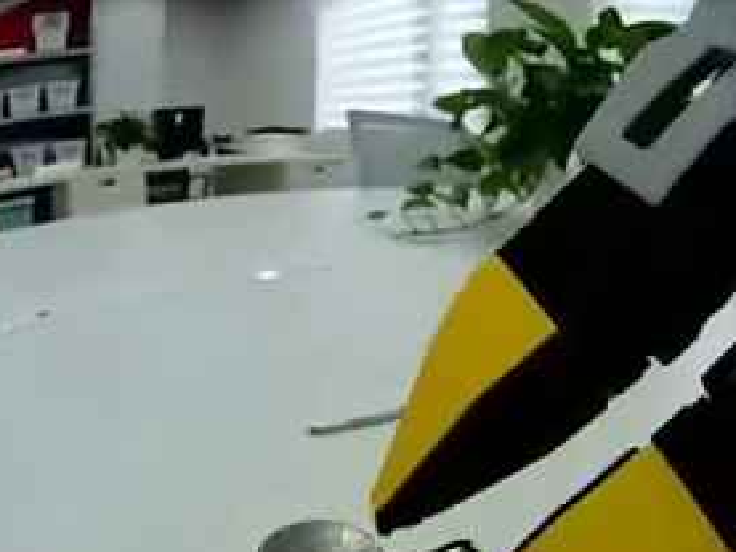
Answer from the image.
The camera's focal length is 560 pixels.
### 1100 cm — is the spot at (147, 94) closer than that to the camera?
Yes.

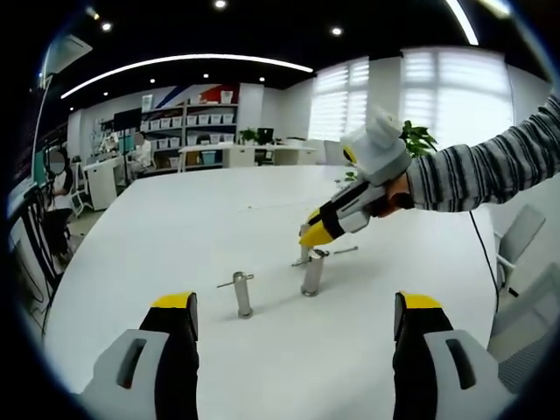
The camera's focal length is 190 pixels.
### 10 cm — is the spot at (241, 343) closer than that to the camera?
No.

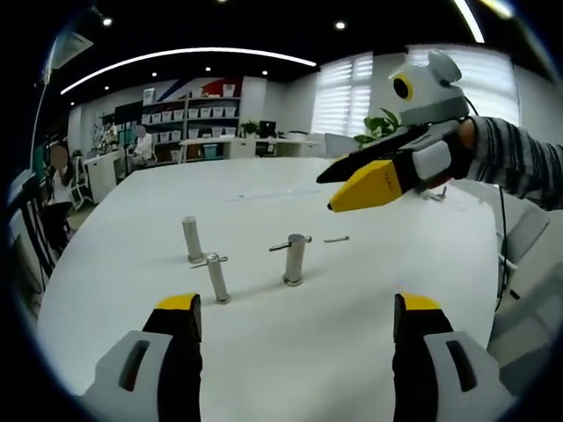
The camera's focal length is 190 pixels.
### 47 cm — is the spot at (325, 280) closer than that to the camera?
Yes.

